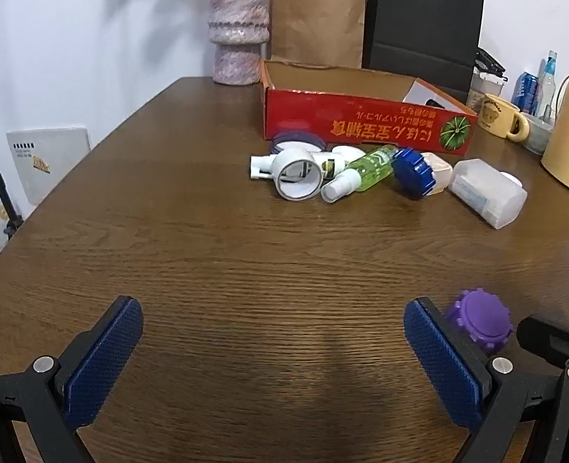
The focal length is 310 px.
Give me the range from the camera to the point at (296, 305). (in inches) 8 inches
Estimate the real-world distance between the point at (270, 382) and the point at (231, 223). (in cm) 14 centimeters
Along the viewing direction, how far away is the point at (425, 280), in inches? 9 inches
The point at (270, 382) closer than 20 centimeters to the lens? yes
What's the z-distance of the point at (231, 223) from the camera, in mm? 258 millimeters
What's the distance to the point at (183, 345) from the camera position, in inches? 7 inches
